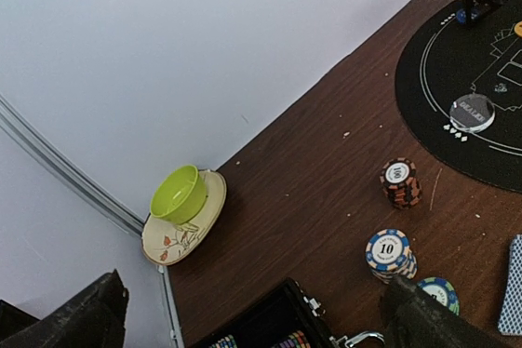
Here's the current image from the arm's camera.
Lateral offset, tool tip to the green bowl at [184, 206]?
Left by 11.0 centimetres.
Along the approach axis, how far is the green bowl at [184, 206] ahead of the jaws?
33.4 centimetres.
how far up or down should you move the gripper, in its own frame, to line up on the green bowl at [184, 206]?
Down by 22.2 centimetres.
